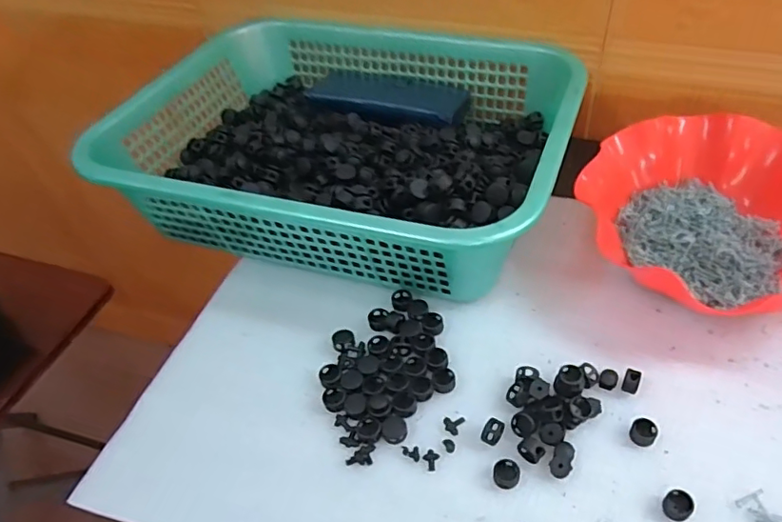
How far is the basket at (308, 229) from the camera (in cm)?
51.5
